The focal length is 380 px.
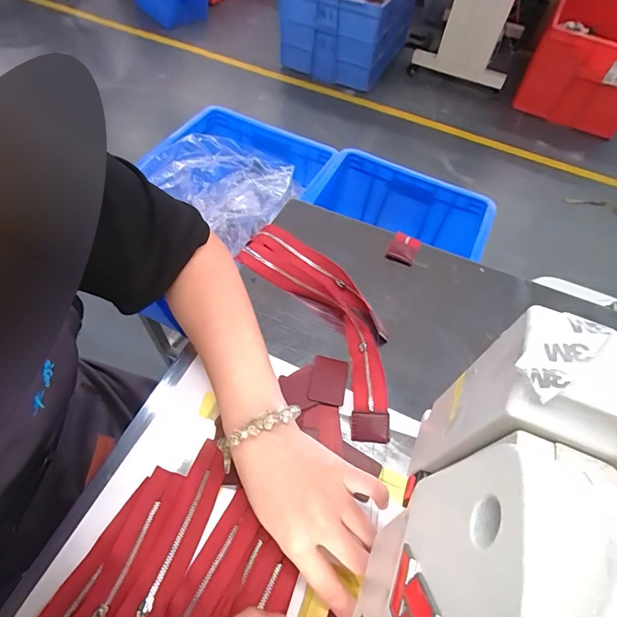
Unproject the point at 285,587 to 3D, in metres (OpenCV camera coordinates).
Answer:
(-0.017, 0.207, 0.285)

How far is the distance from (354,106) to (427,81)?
1.794 feet

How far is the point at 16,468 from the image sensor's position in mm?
282

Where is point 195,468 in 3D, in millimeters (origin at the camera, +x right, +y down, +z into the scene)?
(-97, 137, 330)

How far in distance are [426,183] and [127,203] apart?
74.0cm

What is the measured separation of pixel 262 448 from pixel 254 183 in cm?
68.0

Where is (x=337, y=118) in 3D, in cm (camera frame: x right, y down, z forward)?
(18.5, -119.7, 241.1)

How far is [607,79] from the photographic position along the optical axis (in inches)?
78.93

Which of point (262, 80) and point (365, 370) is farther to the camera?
point (262, 80)

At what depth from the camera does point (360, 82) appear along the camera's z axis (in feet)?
7.532

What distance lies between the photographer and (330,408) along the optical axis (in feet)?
1.193

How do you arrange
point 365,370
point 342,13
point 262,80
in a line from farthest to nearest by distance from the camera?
point 262,80, point 342,13, point 365,370

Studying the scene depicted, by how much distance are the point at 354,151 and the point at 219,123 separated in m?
0.374

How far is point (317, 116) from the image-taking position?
8.058 ft

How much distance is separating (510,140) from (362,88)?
3.215 ft

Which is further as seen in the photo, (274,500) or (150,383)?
(150,383)

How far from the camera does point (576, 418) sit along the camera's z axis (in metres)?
0.122

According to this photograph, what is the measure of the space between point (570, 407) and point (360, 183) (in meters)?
0.903

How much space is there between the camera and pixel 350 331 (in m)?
0.410

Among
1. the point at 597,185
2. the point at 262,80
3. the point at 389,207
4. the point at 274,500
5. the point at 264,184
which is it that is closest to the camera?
the point at 274,500

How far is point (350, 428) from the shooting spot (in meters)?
0.356

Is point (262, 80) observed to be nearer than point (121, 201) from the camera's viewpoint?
No

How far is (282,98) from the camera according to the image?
2505mm
